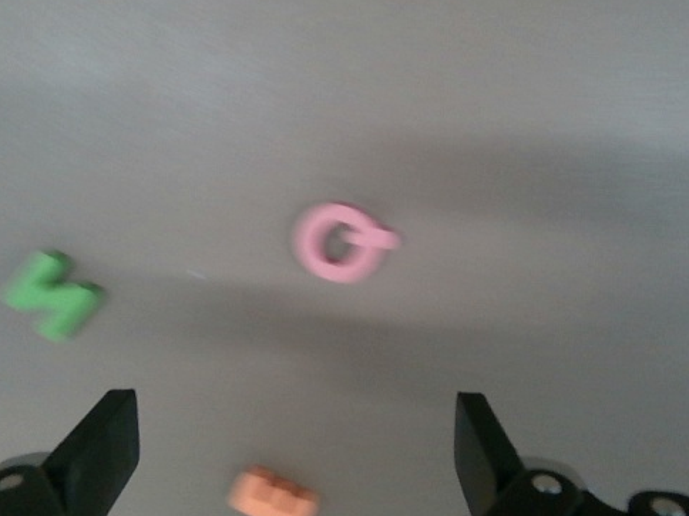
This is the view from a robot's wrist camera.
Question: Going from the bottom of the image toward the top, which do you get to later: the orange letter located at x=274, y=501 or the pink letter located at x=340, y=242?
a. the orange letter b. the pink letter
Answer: b

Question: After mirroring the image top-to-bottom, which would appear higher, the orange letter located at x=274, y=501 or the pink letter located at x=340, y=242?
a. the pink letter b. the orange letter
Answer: b

